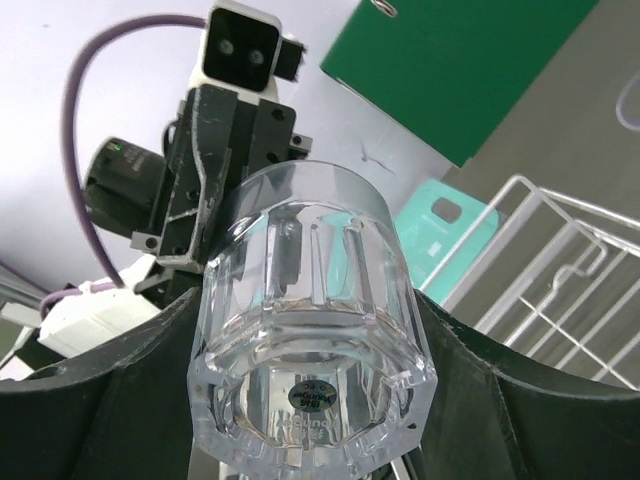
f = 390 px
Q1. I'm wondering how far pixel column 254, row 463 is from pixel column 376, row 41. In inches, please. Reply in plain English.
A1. roughly 23.6 inches

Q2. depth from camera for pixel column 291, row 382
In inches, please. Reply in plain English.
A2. Approximately 4.2 inches.

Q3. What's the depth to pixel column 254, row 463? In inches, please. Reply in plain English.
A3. I'd estimate 4.2 inches.

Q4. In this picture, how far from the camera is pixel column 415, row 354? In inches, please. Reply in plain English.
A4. It's roughly 3.9 inches from the lens.

